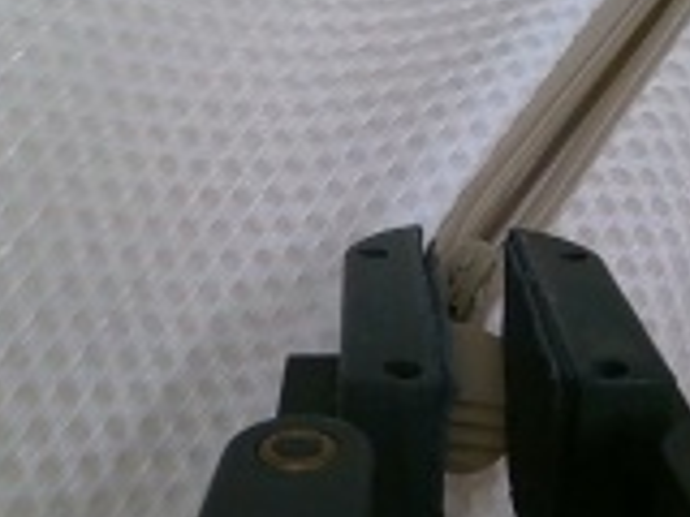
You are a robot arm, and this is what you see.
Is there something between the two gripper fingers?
Yes, there is.
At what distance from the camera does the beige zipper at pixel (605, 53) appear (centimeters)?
Around 15.0cm.
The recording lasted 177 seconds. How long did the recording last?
177 seconds
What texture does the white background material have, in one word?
Mesh
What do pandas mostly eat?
Bamboo
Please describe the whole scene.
A dark gripper has its two fingers on either side of a small beige piece with ridges. A beige strip with a groove along it runs from there toward the upper right. Behind everything is a pale material covered in small, evenly spaced holes.
